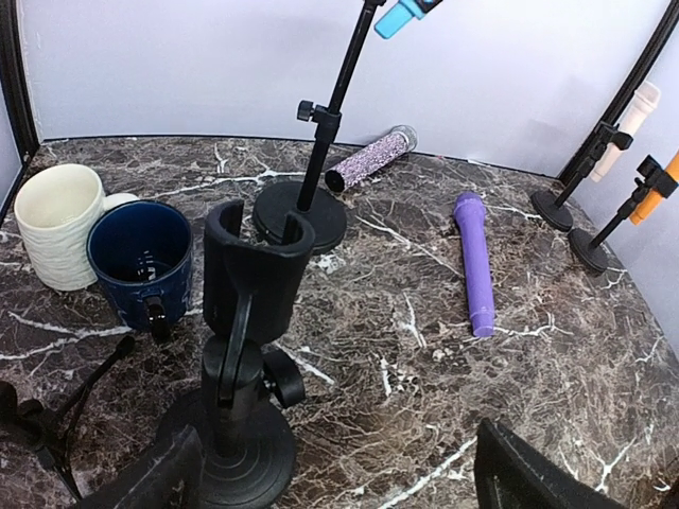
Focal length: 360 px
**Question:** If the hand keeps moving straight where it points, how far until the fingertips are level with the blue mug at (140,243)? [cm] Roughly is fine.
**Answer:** 22

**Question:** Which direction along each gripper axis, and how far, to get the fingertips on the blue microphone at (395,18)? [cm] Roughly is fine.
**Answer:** right by 5, up by 17, forward by 27

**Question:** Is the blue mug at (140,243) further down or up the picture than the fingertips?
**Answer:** up

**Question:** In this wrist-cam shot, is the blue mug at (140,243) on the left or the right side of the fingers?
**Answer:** left

